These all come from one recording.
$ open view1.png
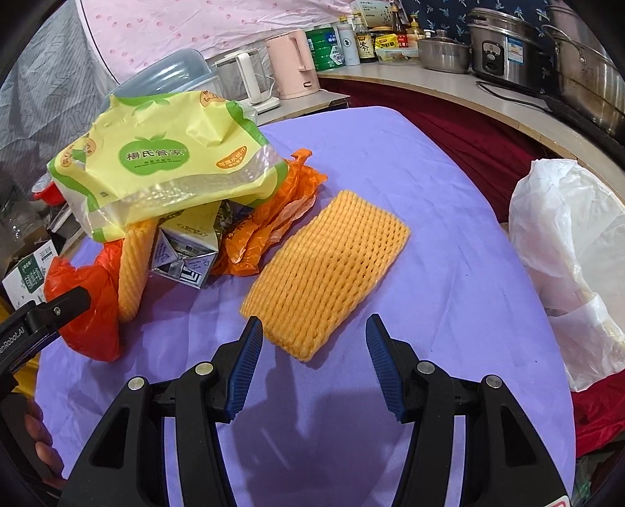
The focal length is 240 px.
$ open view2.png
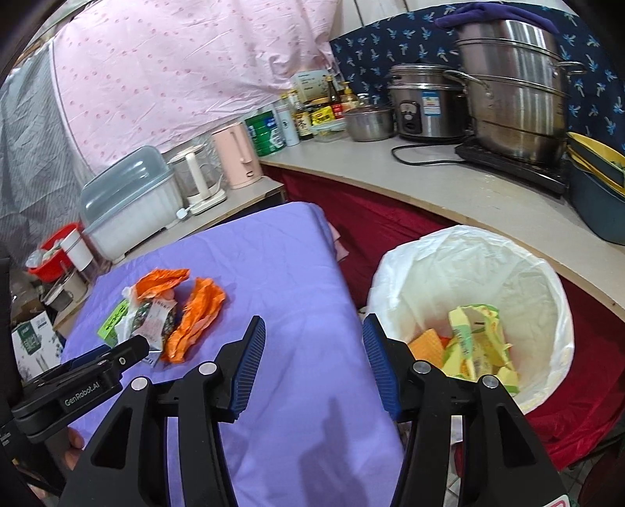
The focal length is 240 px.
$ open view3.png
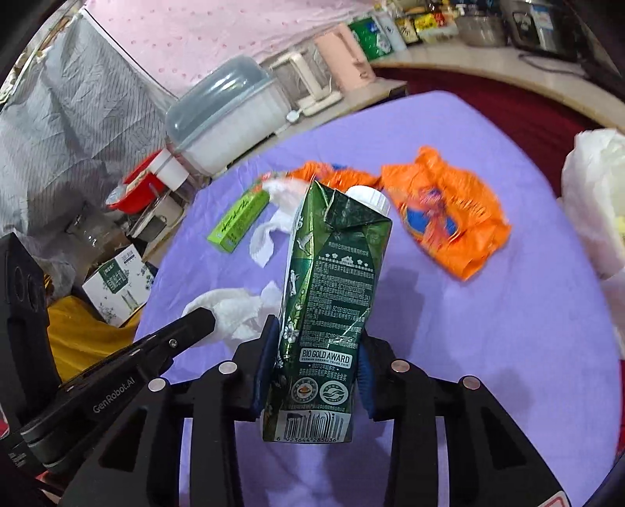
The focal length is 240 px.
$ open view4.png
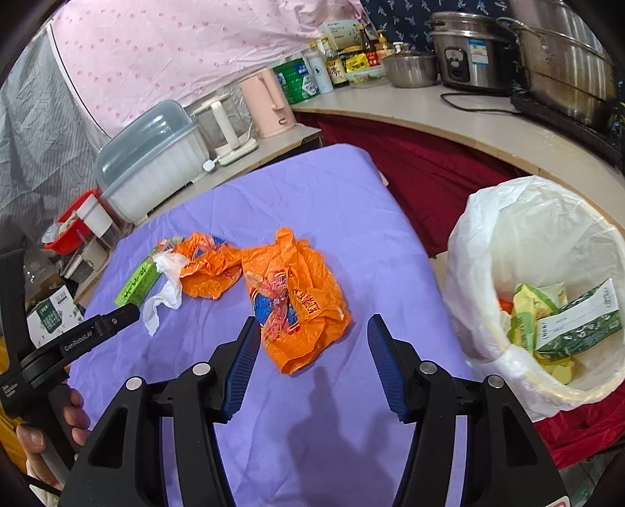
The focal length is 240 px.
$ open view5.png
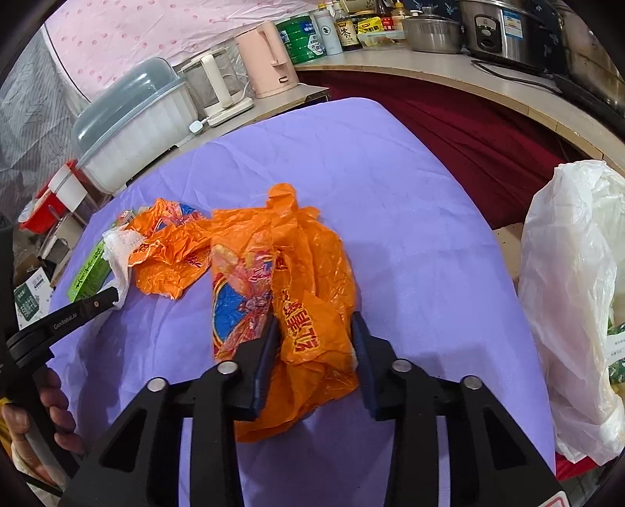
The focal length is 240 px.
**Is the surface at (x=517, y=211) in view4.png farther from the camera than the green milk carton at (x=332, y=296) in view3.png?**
Yes

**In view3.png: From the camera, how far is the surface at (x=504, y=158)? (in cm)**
20.1 cm

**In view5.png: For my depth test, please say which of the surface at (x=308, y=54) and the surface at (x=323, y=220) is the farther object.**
The surface at (x=308, y=54)

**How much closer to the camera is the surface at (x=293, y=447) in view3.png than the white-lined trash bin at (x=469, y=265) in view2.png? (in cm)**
15.8 cm

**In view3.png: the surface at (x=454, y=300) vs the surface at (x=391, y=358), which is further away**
The surface at (x=454, y=300)

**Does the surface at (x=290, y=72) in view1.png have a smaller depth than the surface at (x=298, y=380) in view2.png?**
No

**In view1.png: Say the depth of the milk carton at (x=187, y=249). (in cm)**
15.0 cm

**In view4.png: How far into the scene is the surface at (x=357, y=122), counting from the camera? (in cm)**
59.0 cm

